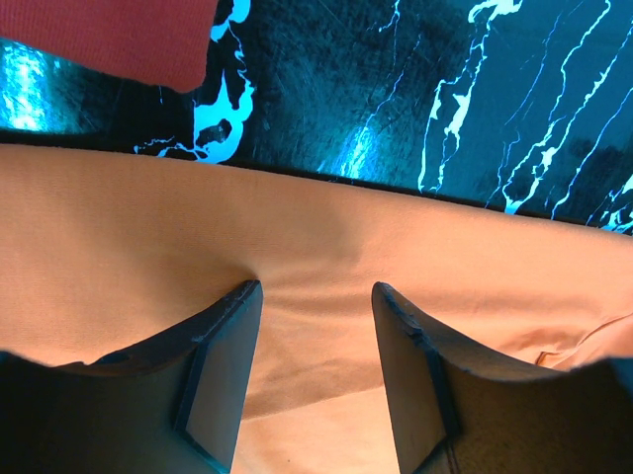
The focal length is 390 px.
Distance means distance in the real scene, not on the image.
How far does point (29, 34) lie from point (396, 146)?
0.364 ft

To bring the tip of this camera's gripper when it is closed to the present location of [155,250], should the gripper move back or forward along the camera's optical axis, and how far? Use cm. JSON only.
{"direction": "back", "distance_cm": 2.3}

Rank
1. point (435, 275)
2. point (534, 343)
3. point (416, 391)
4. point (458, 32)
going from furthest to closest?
point (534, 343) > point (435, 275) > point (458, 32) > point (416, 391)

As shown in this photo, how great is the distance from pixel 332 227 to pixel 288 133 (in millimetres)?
41

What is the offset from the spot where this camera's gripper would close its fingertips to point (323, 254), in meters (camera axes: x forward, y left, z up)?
(0.003, -0.004, 0.014)

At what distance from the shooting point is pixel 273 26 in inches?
4.23

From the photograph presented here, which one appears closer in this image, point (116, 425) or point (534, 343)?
point (116, 425)

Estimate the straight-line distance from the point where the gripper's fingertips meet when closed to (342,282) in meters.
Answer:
0.020

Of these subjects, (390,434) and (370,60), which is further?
(390,434)

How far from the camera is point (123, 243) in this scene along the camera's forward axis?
0.120m

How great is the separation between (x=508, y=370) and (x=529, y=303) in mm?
189

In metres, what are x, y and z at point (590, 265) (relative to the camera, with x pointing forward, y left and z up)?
(0.239, -0.171, -0.015)

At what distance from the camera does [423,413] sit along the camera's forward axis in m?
0.082

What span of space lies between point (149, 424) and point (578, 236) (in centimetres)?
24.3

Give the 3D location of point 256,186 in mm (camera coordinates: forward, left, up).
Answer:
(130, 21, 18)

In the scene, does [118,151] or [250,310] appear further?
[250,310]

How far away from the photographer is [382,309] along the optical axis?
132 millimetres

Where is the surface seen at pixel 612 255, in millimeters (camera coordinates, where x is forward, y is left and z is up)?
(245, -189, -9)

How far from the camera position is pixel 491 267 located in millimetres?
202

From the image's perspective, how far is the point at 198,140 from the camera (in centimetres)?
11.5

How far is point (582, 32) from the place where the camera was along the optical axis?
152 mm

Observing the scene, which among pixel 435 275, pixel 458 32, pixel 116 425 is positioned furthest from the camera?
pixel 435 275

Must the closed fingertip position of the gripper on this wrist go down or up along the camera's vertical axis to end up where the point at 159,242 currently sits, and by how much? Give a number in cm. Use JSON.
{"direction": "up", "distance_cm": 1.9}

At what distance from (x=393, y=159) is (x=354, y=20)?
51 mm

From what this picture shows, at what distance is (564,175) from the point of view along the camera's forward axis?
0.195 meters

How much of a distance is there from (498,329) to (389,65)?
0.573 feet

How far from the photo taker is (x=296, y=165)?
133mm
